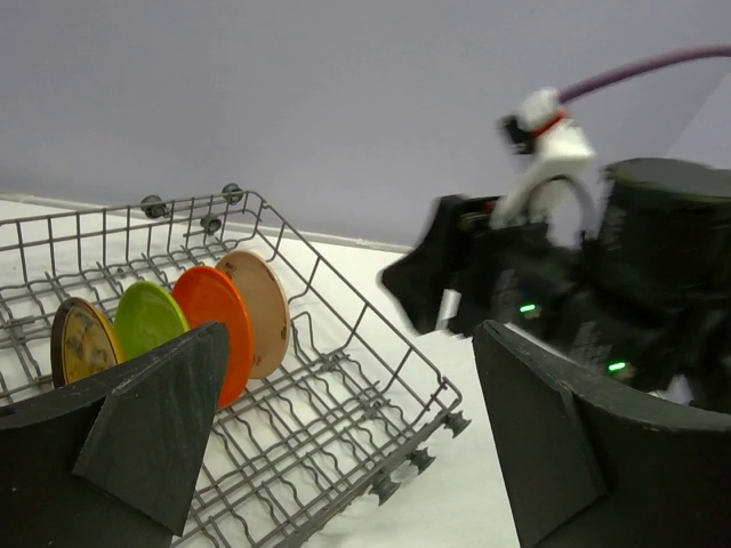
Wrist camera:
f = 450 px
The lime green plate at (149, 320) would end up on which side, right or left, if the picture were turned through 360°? left
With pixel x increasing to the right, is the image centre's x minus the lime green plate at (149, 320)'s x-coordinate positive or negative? positive
